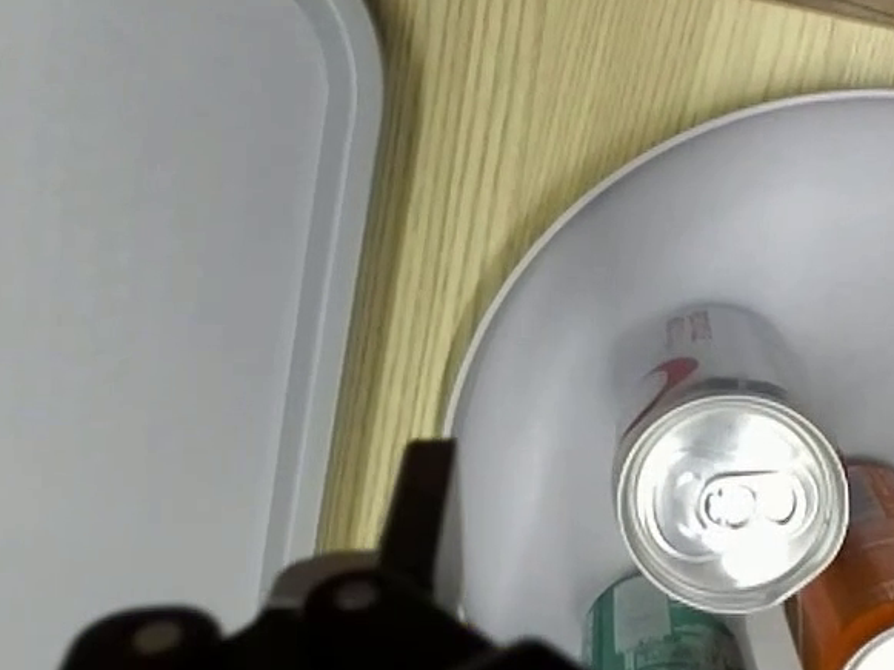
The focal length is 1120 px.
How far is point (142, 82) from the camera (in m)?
0.35
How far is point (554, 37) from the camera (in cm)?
34.5
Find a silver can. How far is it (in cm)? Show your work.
Pixel: (730, 465)
Endpoints: (617, 513), (806, 419)
Size in the image = √((806 - 617)² + (513 - 419)²) = 211 px
True size ≈ 5.1 cm
Distance = focal length × true size / size in the image = 1120 × 5.1 / 211 = 27.1 cm
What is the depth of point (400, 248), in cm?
36.3
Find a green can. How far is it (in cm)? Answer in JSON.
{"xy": [660, 650], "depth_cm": 32.8}
